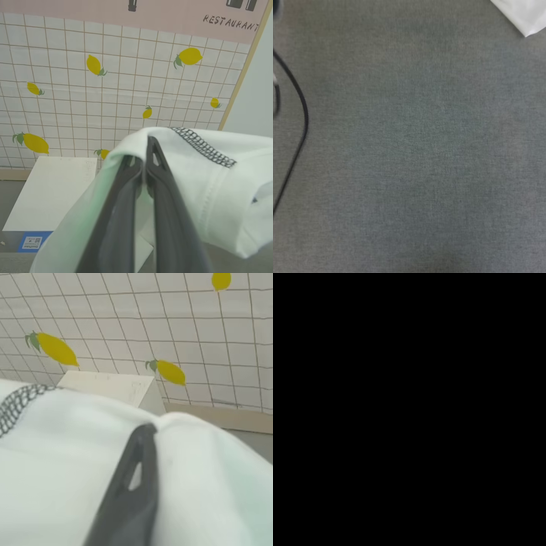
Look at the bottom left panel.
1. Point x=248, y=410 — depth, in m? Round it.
0.77 m.
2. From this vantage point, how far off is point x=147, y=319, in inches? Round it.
28 in.
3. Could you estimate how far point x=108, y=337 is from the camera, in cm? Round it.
78 cm.
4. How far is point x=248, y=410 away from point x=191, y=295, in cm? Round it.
25 cm.
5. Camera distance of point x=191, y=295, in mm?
635 mm.
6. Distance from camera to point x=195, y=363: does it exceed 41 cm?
Yes.
